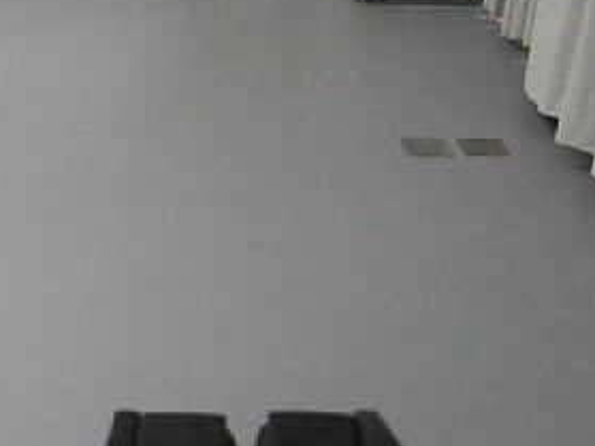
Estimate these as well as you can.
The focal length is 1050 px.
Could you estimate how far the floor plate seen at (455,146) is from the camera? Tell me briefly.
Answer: Maybe 2.53m.
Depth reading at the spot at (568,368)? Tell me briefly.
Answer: Roughly 1.72m from the viewpoint.
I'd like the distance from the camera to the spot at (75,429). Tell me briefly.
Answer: Depth: 1.53m.
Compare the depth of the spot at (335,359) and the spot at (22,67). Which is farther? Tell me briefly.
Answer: That would be the spot at (22,67).
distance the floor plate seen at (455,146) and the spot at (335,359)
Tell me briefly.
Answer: My estimate is 0.96m.
